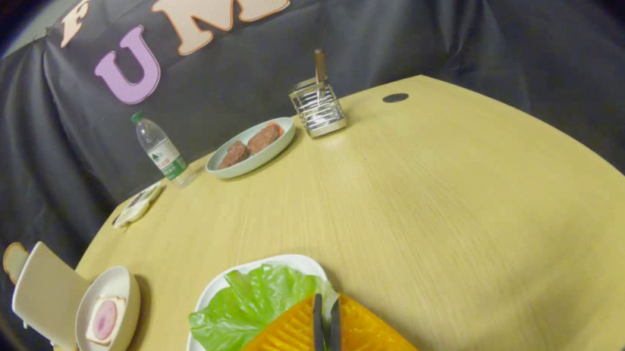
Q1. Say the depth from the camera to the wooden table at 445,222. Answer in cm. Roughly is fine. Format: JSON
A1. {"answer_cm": 19}

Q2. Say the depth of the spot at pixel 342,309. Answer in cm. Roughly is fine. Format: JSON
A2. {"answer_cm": 12}

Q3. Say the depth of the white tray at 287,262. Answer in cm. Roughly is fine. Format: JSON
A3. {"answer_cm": 20}

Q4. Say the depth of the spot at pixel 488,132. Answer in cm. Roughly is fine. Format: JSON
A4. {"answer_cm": 27}

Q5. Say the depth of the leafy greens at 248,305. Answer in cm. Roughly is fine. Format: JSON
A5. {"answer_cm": 17}

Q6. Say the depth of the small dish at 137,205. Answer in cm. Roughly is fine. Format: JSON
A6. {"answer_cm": 59}

